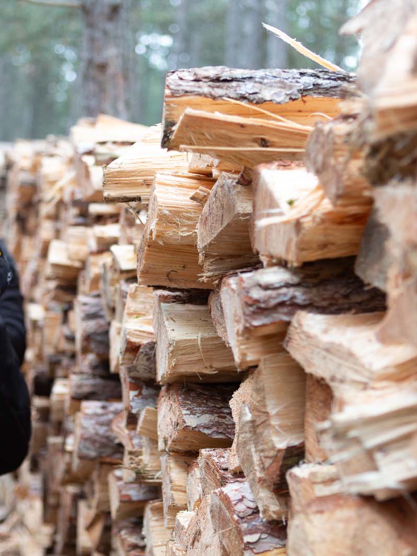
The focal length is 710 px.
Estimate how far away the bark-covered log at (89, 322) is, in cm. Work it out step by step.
Edges: (98, 294), (101, 358)
Real span: about 31.1 cm
Span in pixels = sqrt((101 - 98)^2 + (358 - 294)^2) = 64 px
Depth = focal length * real span / span in pixels = 710 * 31.1 / 64 = 345.0 cm
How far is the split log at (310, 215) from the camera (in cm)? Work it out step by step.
Edges: (253, 210), (370, 210)
Real span: about 21.6 cm
Span in pixels = 370 - 253 = 117 px
Depth = focal length * real span / span in pixels = 710 * 21.6 / 117 = 131.1 cm
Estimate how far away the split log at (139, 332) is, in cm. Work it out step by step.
Edges: (135, 284), (135, 377)
Real span: about 33.3 cm
Span in pixels = 377 - 284 = 93 px
Depth = focal length * real span / span in pixels = 710 * 33.3 / 93 = 254.2 cm
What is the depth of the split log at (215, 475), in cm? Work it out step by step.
Edges: (188, 509), (241, 474)
Real span: about 16.7 cm
Span in pixels = sqrt((241 - 188)^2 + (509 - 474)^2) = 64 px
Depth = focal length * real span / span in pixels = 710 * 16.7 / 64 = 185.3 cm
